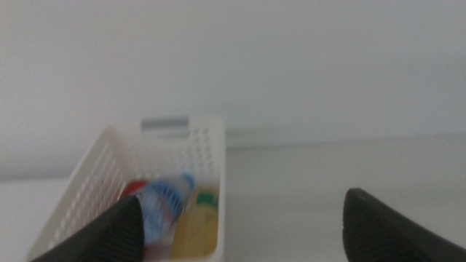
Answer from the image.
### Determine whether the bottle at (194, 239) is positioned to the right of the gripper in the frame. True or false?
False.

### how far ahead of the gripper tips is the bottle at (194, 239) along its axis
21.8 cm from the fingertips.

